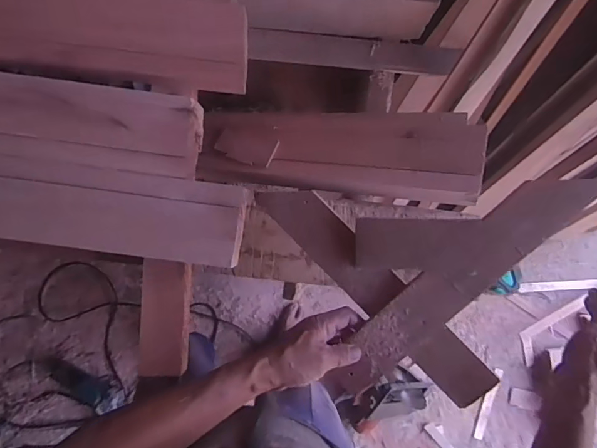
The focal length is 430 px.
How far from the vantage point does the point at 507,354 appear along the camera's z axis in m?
1.36

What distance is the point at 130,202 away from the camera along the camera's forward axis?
0.57m

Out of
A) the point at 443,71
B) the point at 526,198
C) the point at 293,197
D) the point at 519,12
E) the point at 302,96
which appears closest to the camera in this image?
the point at 526,198

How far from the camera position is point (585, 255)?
4.540 feet

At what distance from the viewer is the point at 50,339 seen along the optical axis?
1288 millimetres

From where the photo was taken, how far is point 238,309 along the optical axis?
133.4 cm

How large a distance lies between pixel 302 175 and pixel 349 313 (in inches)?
10.31

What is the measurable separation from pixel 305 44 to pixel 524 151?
1.729ft

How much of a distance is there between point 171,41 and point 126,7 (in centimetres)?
6.8

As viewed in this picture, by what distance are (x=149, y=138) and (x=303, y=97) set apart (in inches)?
31.08

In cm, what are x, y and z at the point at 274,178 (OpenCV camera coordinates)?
(-4.1, -7.7, 70.9)

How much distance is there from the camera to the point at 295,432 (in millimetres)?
496

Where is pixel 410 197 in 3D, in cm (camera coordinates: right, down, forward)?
(16.9, -4.1, 64.1)

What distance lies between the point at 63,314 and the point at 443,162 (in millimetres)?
1208

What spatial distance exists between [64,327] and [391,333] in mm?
1144

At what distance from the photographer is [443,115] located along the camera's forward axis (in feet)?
2.35

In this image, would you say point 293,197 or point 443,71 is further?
point 443,71

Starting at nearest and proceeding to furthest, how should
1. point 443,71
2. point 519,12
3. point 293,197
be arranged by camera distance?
point 293,197 → point 519,12 → point 443,71

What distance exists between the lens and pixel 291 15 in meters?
0.75

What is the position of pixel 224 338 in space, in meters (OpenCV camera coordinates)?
(-0.229, 0.353, 1.324)

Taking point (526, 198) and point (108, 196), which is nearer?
point (526, 198)

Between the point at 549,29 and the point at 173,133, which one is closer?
the point at 173,133

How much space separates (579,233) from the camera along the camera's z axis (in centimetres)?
137.7
